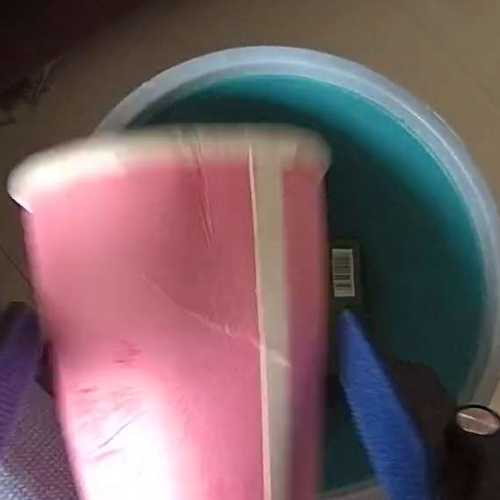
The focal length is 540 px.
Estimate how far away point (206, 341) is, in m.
0.100
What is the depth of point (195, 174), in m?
0.100
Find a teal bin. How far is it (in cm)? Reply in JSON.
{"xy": [407, 193], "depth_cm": 30.7}
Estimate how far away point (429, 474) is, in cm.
6.3
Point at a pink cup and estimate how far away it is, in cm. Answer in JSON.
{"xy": [175, 248], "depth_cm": 10.0}
